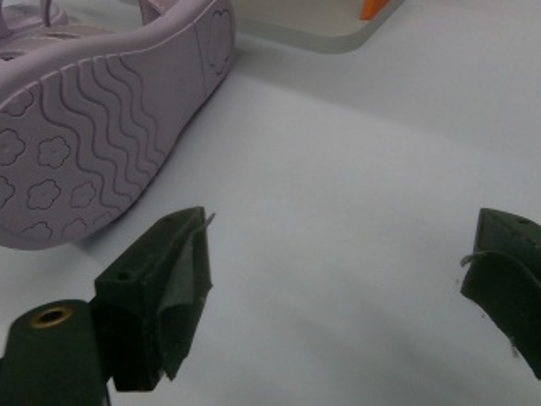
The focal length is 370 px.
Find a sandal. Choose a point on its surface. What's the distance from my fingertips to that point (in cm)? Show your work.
Where the fingertips would meet: at (334, 224), depth ≈ 11.2 cm
Sandal: at (73, 105), depth ≈ 13.1 cm
Forward = object depth − fingertip depth = 13.1 − 11.2 = 1.9 cm
Right of the fingertips ≈ -9.2 cm
Down from the fingertips ≈ -4.1 cm
Total distance = √(forward² + right² + down²) = √(1.9² + (-9.2)² + (-4.1)²) = 10.2 cm
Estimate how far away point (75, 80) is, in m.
0.13
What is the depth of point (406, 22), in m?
0.27
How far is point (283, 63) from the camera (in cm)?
24.6
